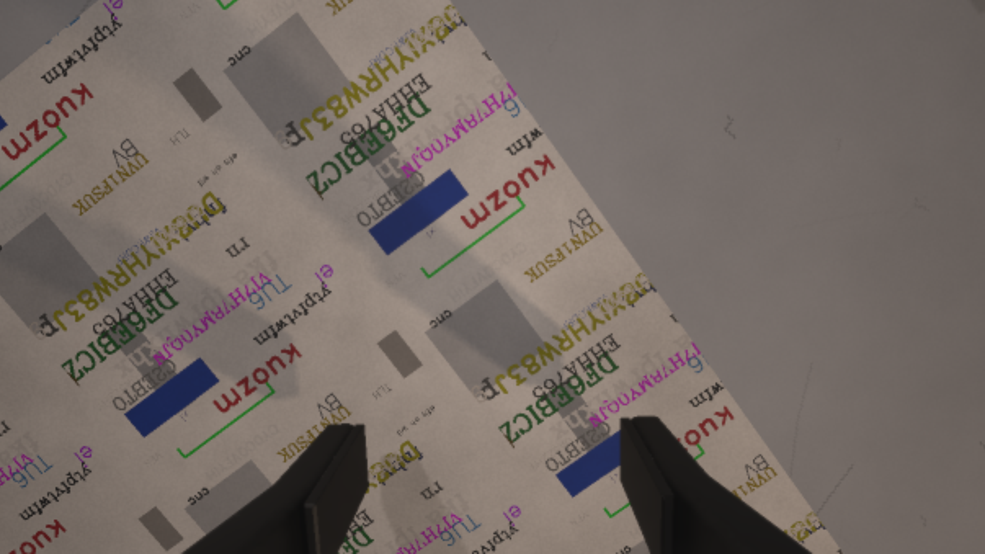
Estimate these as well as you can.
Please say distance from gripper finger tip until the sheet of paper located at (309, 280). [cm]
6.8 centimeters
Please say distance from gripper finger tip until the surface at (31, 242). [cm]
13.9 centimeters
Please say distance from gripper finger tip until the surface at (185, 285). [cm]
9.6 centimeters
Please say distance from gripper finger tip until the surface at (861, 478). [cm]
11.2 centimeters
